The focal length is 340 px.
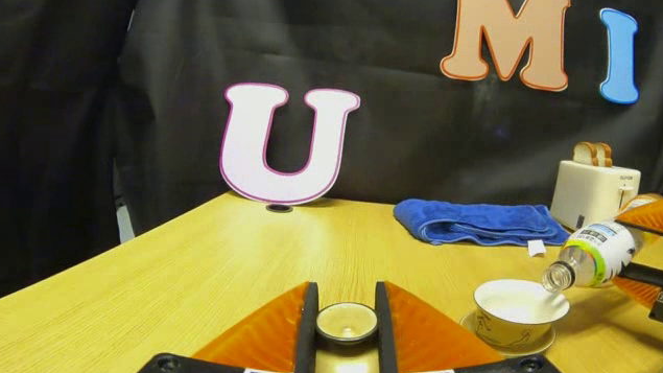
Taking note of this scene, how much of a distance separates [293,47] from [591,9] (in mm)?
797

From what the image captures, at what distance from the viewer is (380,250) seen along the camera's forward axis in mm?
493

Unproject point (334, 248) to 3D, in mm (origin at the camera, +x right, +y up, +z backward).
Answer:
(4, -104, -488)

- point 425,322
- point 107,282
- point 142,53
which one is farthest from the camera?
point 142,53

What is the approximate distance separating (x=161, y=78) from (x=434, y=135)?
24.25 inches

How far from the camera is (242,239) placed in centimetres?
47.3

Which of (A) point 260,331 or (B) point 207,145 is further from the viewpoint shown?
(B) point 207,145

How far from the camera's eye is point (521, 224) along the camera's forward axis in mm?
554

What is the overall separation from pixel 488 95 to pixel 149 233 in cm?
72.9

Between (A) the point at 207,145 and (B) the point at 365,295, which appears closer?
(B) the point at 365,295

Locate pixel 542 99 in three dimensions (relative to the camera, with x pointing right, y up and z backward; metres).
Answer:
(0.503, 0.219, -0.657)

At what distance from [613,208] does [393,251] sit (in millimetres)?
426

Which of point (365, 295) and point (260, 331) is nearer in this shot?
point (260, 331)

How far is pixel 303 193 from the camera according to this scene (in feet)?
2.299

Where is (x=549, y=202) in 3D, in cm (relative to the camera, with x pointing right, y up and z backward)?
(55.2, -6.5, -72.5)

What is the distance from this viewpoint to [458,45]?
0.637 meters

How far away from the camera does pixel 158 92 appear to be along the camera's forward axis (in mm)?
608

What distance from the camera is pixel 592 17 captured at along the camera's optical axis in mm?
563

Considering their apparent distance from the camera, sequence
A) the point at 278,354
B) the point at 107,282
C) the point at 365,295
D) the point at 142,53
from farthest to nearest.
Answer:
the point at 142,53 → the point at 365,295 → the point at 107,282 → the point at 278,354

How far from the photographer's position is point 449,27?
2.065ft

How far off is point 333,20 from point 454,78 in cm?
31.0

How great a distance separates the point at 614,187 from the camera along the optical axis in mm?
450

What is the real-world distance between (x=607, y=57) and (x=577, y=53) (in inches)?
4.28
